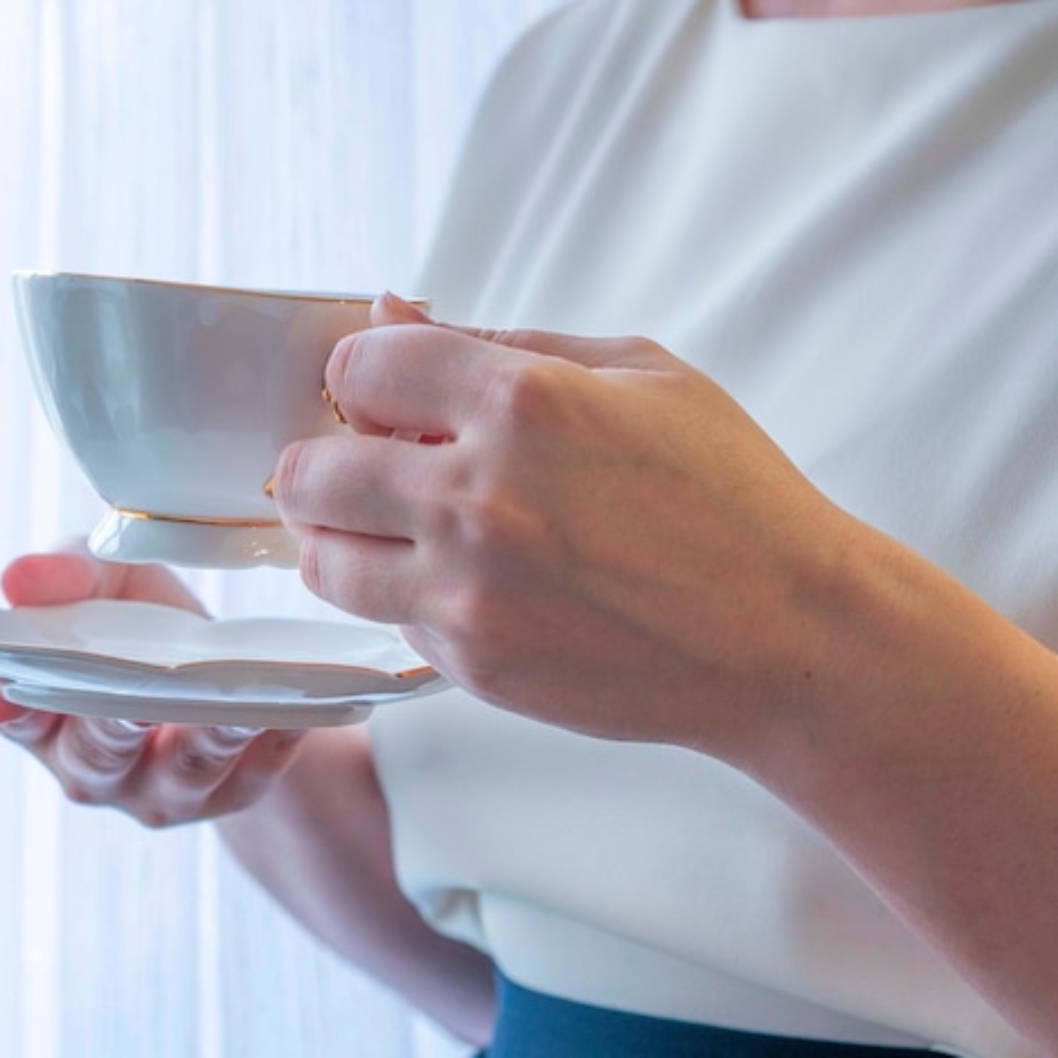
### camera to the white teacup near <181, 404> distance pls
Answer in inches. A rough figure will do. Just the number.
24

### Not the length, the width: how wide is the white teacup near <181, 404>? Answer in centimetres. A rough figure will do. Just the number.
9

